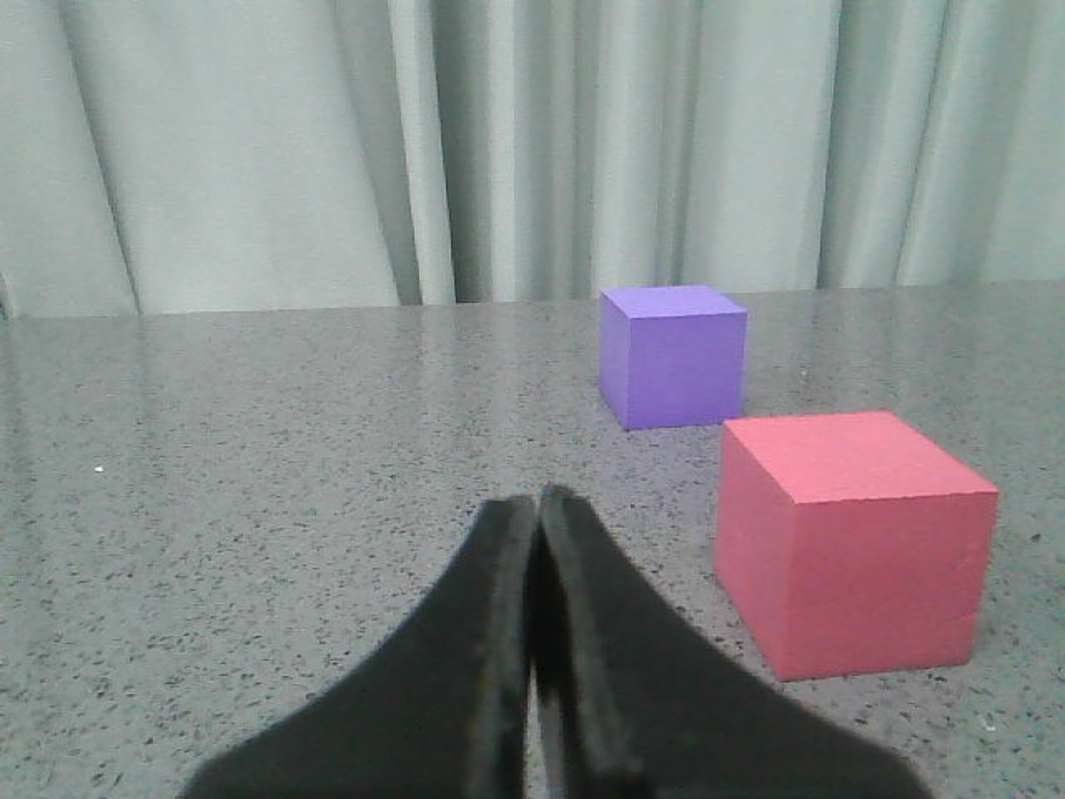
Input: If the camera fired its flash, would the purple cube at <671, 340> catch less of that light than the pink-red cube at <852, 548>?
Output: yes
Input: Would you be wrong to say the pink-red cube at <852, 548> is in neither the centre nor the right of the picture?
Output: yes
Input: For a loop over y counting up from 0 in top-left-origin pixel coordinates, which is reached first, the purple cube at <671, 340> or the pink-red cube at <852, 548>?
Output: the purple cube
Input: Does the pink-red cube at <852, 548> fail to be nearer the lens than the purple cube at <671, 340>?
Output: no
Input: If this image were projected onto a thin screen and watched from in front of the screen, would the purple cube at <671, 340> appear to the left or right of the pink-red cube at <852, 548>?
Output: left
